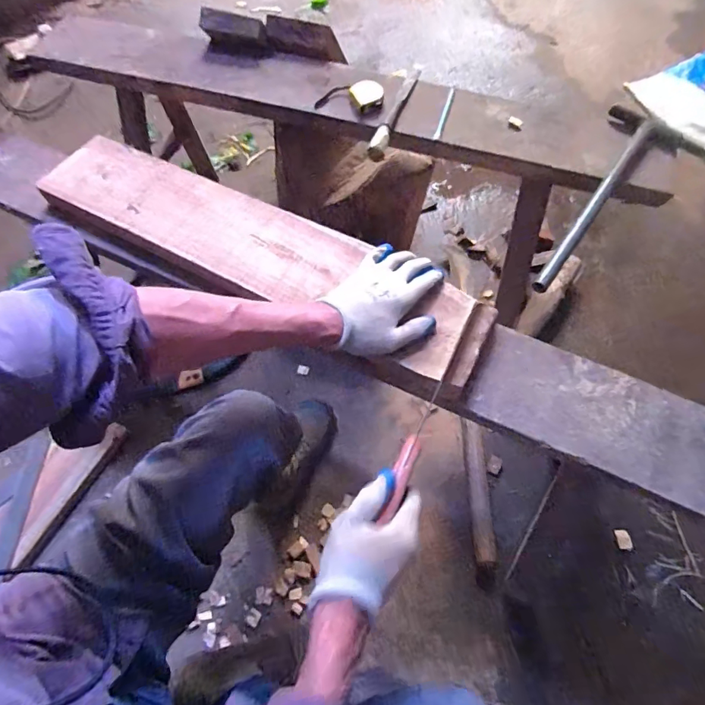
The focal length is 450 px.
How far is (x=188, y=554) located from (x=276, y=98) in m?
0.749

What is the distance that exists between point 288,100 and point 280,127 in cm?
17.9

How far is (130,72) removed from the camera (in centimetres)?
84.8

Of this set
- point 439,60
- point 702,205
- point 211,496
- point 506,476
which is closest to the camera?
point 211,496

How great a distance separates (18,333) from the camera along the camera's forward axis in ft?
0.982

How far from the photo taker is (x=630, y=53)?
5.797 feet

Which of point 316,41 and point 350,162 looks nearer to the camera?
point 316,41

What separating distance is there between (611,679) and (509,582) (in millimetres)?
204

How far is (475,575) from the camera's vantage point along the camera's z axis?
877 mm

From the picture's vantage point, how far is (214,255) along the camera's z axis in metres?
0.614

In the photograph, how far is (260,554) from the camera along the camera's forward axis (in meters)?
0.896

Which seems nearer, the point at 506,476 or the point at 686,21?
the point at 506,476

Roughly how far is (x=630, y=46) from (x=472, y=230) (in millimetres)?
1225

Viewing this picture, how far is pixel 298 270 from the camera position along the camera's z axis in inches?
23.78

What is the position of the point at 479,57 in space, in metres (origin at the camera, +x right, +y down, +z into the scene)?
(0.446, -1.035, 1.593)

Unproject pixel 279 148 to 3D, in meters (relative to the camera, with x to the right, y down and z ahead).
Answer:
(-0.162, -0.453, 1.006)

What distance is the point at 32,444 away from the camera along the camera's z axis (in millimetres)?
993

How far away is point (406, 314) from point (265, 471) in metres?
0.244

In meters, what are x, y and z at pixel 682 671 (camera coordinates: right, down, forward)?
(0.560, 0.541, 0.769)

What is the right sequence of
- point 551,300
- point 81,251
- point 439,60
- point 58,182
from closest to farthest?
point 81,251, point 58,182, point 551,300, point 439,60

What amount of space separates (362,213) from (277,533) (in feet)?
2.270

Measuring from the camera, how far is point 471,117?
2.598ft
